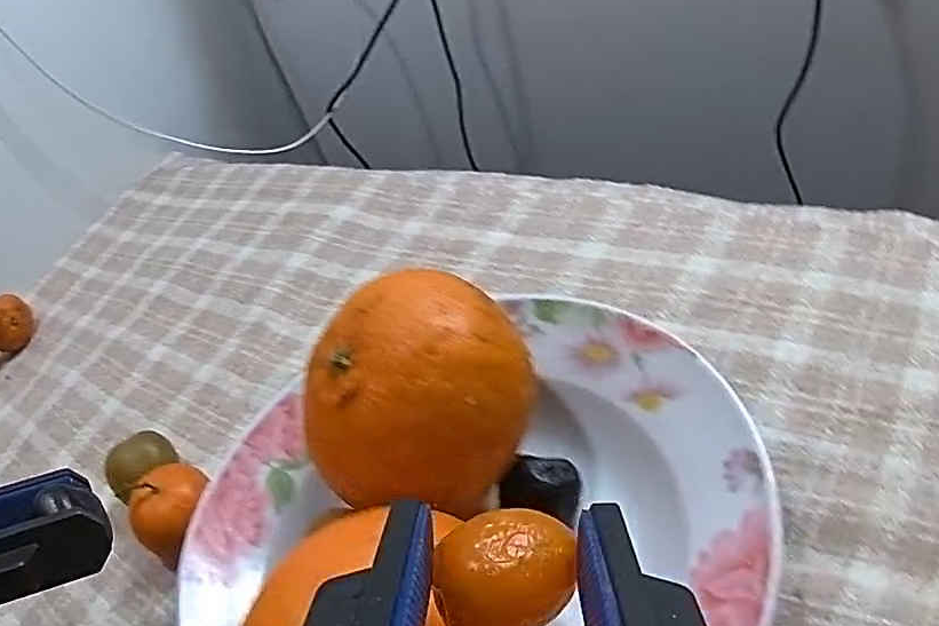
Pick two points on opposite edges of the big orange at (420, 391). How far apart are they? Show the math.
Real span ≈ 6.4 cm
Endpoints: (307, 380), (533, 402)
Span in the image = √((533 - 307)² + (402 - 380)²) = 227 px
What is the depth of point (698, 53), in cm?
41.5
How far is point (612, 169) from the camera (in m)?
0.526
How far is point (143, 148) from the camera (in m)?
0.532
